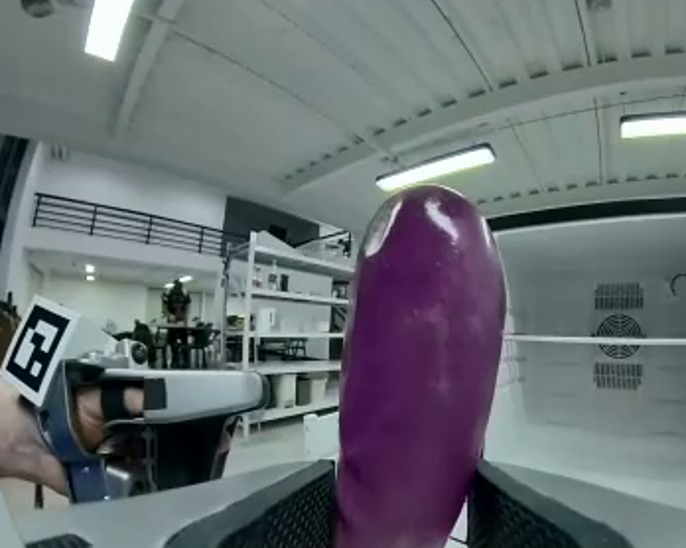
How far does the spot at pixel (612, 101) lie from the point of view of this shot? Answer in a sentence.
The spot at pixel (612, 101) lies at roughly 165.6cm from the camera.
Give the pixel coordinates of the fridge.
(633, 409)
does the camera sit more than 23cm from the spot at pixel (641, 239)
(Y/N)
Y
